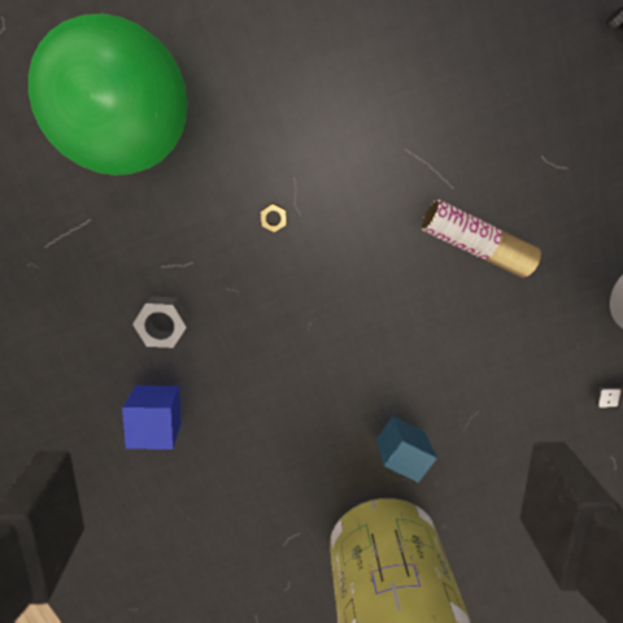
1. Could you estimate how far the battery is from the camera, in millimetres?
approximately 281 mm
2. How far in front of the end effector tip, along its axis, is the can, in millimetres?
approximately 128 mm
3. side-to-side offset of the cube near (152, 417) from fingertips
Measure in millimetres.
82 mm to the left
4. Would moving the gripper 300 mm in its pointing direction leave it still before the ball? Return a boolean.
false
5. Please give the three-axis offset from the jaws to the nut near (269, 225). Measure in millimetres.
14 mm to the left, 21 mm up, 188 mm forward
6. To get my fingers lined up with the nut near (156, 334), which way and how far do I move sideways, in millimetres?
81 mm to the left
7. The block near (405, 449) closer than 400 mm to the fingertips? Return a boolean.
true
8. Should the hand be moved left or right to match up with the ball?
left
